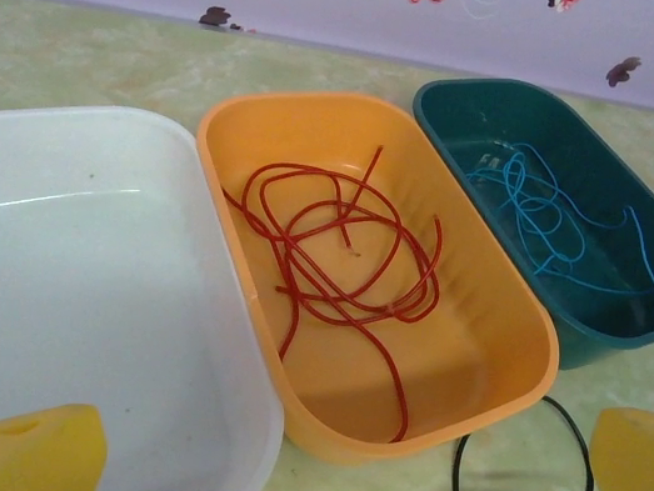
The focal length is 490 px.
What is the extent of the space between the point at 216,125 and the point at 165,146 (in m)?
0.035

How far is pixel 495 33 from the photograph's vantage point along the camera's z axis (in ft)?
1.783

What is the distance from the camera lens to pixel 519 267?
29.0 centimetres

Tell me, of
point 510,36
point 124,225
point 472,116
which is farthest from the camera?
point 510,36

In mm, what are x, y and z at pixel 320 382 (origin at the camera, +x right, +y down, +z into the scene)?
(-4, 80, 285)

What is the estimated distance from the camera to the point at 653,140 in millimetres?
548

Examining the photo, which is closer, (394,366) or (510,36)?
(394,366)

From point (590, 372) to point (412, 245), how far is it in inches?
6.05

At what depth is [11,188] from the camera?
0.305 metres

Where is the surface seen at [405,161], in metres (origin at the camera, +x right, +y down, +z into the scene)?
(0.059, -0.063, 0.369)

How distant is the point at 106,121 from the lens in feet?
0.991

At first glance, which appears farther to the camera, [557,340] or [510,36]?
[510,36]

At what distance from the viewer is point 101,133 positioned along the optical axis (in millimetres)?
306

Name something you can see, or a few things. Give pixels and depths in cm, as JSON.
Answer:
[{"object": "orange bin", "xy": [510, 380], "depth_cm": 28.3}, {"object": "white bin", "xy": [66, 286], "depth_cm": 29.0}]

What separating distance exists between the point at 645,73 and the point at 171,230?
1.964ft

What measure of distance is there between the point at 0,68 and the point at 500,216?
0.419 meters

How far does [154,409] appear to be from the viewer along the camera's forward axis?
0.260 meters

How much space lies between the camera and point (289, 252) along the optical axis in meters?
0.321
